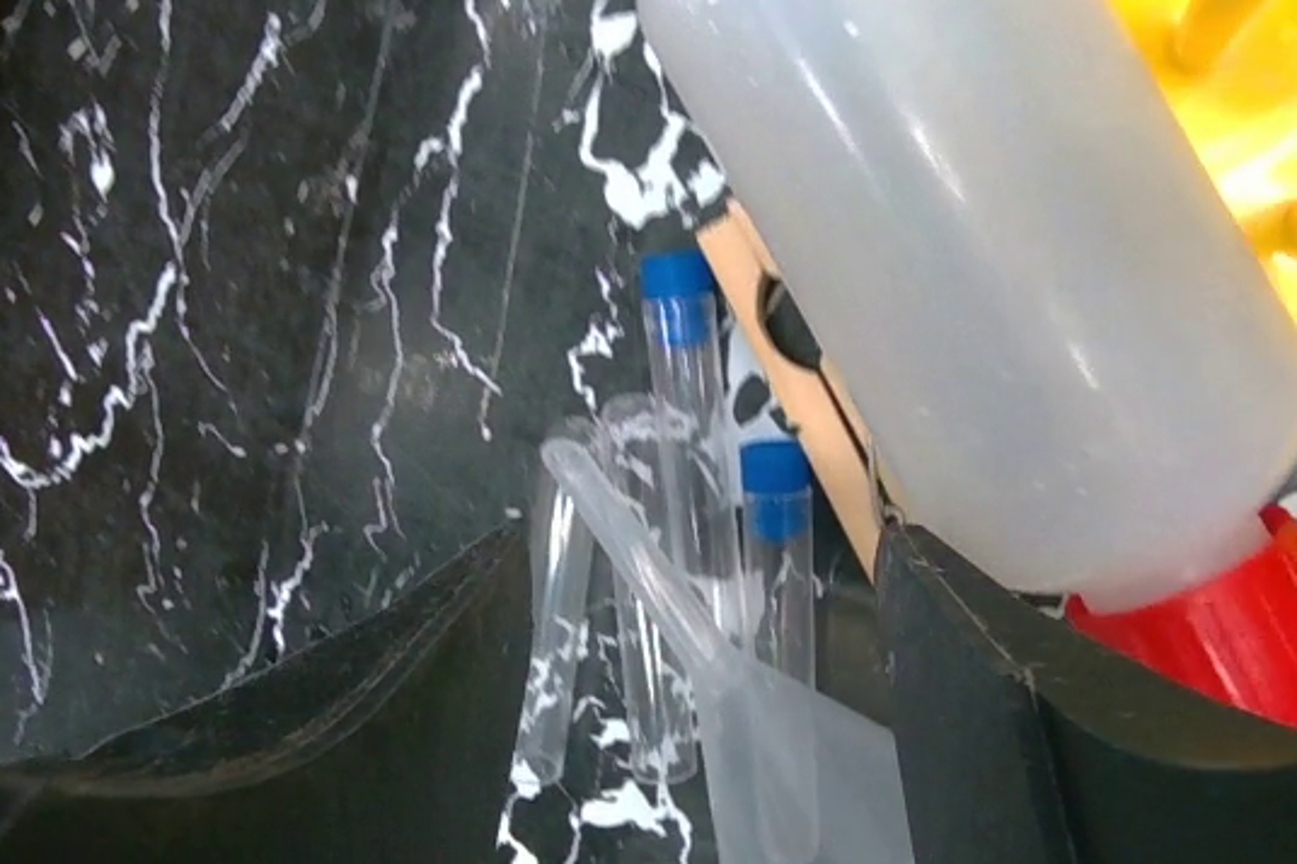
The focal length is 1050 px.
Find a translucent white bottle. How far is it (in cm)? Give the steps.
Position in the image: (906, 68)
Endpoints: (800, 304), (1162, 104)
Span in the image = √((1162 - 800)² + (304 - 104)²) = 414 px
Actual span ≈ 5.2 cm
Distance from the camera = focal length · actual span / span in the image = 1050 · 5.2 / 414 = 13.2 cm
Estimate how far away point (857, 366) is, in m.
0.147
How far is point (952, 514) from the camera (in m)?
0.144
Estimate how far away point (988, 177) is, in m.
0.123
